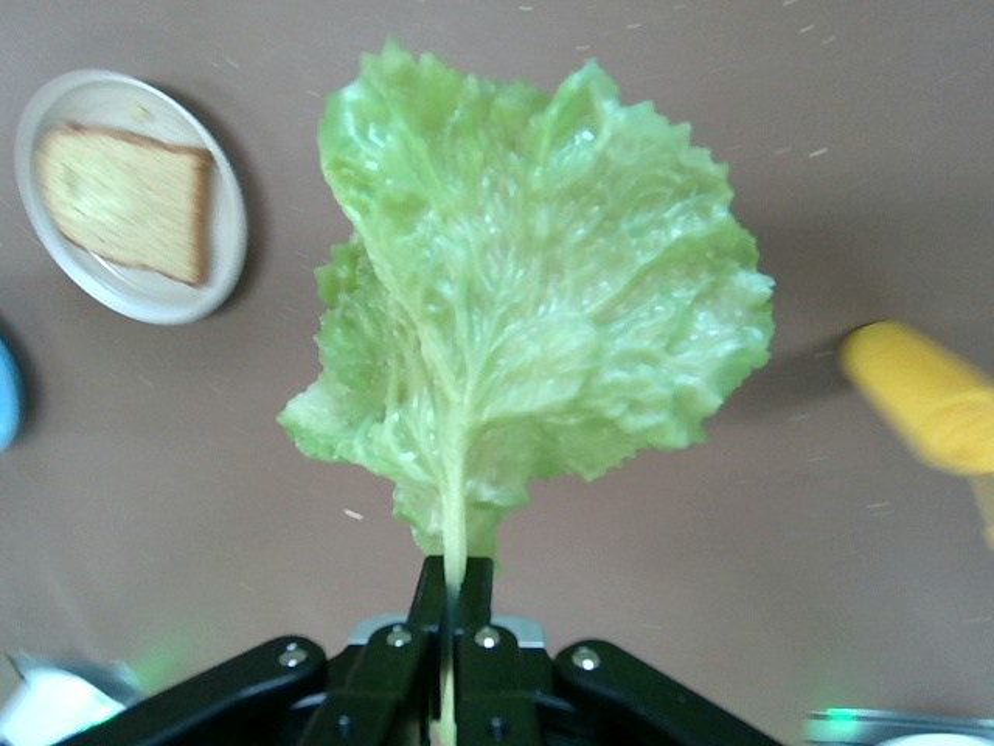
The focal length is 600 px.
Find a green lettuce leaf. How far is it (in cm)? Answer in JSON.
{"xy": [547, 296], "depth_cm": 13.4}
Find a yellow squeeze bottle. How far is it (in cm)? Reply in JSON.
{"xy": [934, 397], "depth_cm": 33.3}
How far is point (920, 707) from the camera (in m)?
0.580
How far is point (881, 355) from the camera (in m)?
0.400
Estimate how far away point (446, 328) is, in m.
0.132
